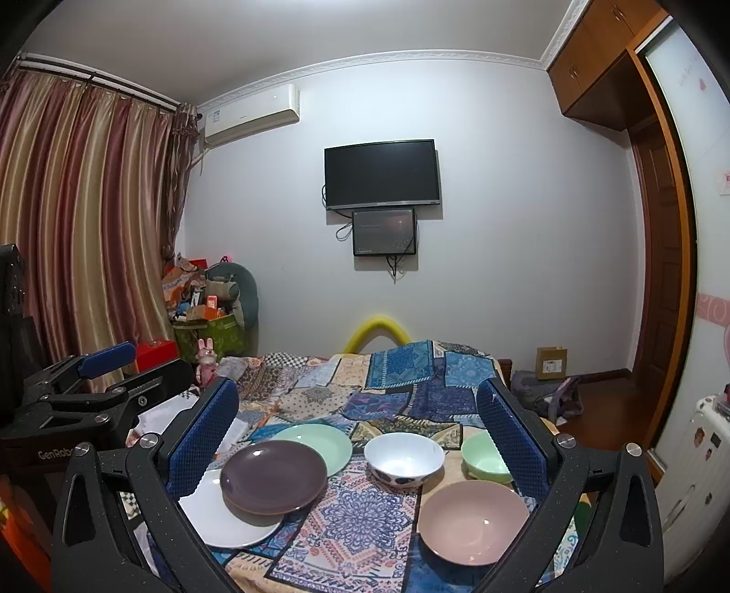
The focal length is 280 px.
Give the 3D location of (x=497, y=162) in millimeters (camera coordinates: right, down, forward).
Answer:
(898, -893, 1469)

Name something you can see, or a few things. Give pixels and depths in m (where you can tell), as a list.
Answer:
- green plate (314,442)
- brown plate (272,476): 0.410 m
- white plate (226,520): 0.307 m
- pink bowl (472,522): 0.290 m
- white bowl (404,459): 0.464 m
- green bowl (482,457): 0.436 m

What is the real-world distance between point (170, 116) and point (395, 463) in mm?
2761

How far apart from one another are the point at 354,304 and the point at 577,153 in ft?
6.43

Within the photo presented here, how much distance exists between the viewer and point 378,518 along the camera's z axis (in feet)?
1.07

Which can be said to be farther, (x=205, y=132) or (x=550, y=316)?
(x=205, y=132)

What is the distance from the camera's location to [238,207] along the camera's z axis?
1896 millimetres

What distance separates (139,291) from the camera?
1446 mm

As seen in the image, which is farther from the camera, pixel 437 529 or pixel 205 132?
pixel 205 132

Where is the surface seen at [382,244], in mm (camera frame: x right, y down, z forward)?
(154, -351, 1650)

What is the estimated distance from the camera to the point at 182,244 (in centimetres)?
202.7

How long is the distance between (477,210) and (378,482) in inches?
63.23

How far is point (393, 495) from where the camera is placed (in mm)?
366

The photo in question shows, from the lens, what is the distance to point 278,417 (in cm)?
78.2

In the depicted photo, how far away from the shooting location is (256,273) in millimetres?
1930

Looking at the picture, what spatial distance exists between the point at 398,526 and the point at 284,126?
2228mm

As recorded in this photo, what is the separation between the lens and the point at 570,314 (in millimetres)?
1513

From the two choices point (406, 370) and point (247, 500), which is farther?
point (406, 370)
